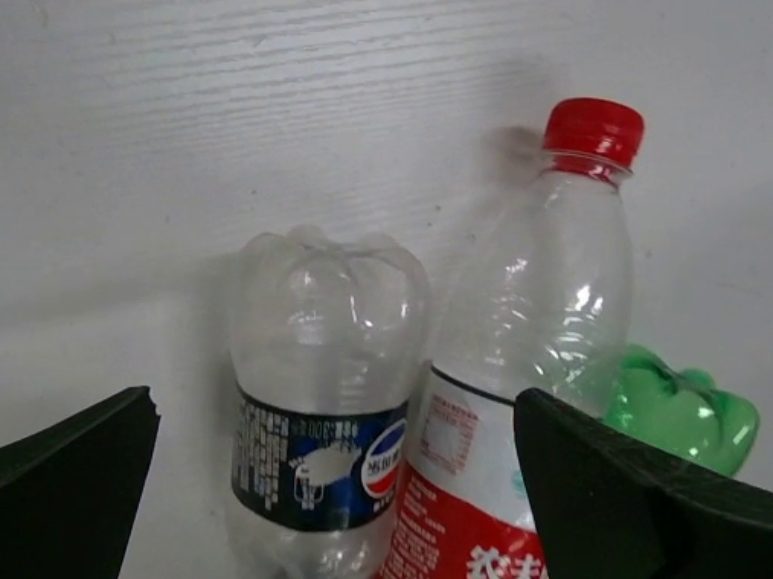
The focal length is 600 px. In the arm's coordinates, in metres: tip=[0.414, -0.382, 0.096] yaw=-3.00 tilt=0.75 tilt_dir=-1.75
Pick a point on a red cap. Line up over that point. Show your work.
Red cap: pixel (604, 128)
Where the gripper would land: (313, 377)
Error right in the picture ≈ 0.099 m
Error up in the picture ≈ 0.074 m
Picture right, in the arm's axes = (cos(yaw), sin(yaw)) = (cos(-3.00), sin(-3.00)) = (-0.990, -0.141)
Picture up, in the arm's axes = (-sin(yaw), cos(yaw)) = (0.141, -0.990)
Move = error right * picture right + error up * picture up = 0.099 * (-0.990, -0.141) + 0.074 * (0.141, -0.990) = (-0.088, -0.087) m
New position = tip + move = (0.414, -0.382) + (-0.088, -0.087) = (0.326, -0.469) m
Length of the move = sqrt((-0.088)^2 + (-0.087)^2) = 0.124 m
Already lined up (within 0.02 m)? 0.124 >= 0.02, so no
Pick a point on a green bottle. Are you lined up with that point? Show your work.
Green bottle: pixel (676, 410)
Where the gripper would land: (313, 377)
Error right in the picture ≈ 0.129 m
Error up in the picture ≈ -0.022 m
Picture right, in the arm's axes = (cos(yaw), sin(yaw)) = (cos(-3.00), sin(-3.00)) = (-0.990, -0.141)
Picture up, in the arm's axes = (-sin(yaw), cos(yaw)) = (0.141, -0.990)
Move = error right * picture right + error up * picture up = 0.129 * (-0.990, -0.141) + (-0.022) * (0.141, -0.990) = (-0.131, 0.004) m
New position = tip + move = (0.414, -0.382) + (-0.131, 0.004) = (0.283, -0.378) m
Length of the move = sqrt((-0.131)^2 + 0.004^2) = 0.131 m
Lined up (within 0.02 m)? 0.131 >= 0.02, so no
